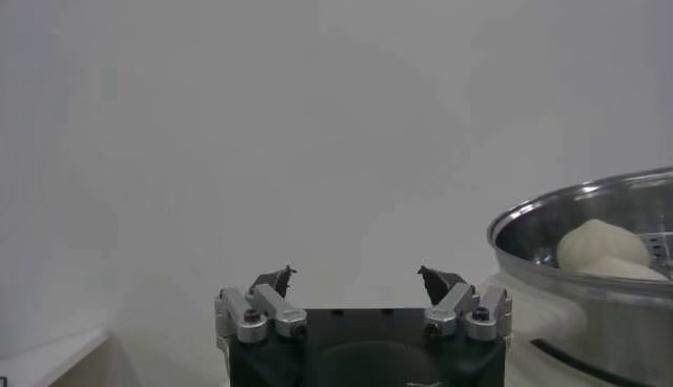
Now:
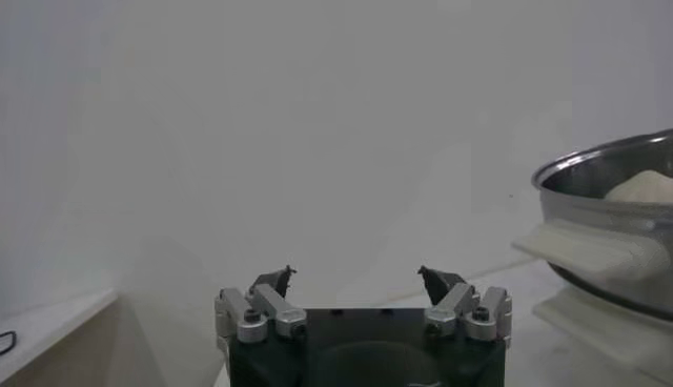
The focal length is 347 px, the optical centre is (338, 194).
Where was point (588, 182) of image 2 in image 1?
[540, 229]
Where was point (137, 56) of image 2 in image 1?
[128, 108]
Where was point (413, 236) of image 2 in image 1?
[394, 270]
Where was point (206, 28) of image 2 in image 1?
[192, 82]
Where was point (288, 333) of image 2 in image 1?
on the gripper
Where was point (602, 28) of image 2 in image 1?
[561, 73]
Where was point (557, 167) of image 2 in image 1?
[511, 217]
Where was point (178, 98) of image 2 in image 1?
[166, 146]
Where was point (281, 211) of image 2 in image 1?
[266, 250]
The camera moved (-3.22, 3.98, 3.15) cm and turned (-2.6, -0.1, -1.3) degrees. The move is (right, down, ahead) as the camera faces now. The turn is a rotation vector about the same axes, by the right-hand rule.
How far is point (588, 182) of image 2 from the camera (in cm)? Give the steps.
Same point in image 1: (540, 229)
Lens distortion: small
Without the rotation = (540, 229) rotated by (2.6, 0.1, 1.3) degrees = (539, 218)
Shift in x = 539 - 588 = -49 px
Pixels from centre = 539 - 338 = 201 px
Depth = (focal length * move right - pixels from centre * move ahead) / shift = (347 * (-3.22) - 201 * 3.15) / (-49) = (-1117.34 - 633.15) / (-49) = -1750.49 / (-49) = 35.7 cm
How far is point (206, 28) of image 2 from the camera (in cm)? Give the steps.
Same point in image 1: (192, 82)
Lens distortion: small
Without the rotation = (192, 82) rotated by (2.6, 0.1, 1.3) degrees = (193, 61)
Shift in y = 61 - 28 = 33 px
Pixels from centre = 61 - 194 = -133 px
Depth = (focal length * move down - pixels from centre * move ahead) / shift = (347 * 3.98 - (-133) * 3.15) / 33 = (1381.06 - (-418.95)) / 33 = 1800.01 / 33 = 54.5 cm
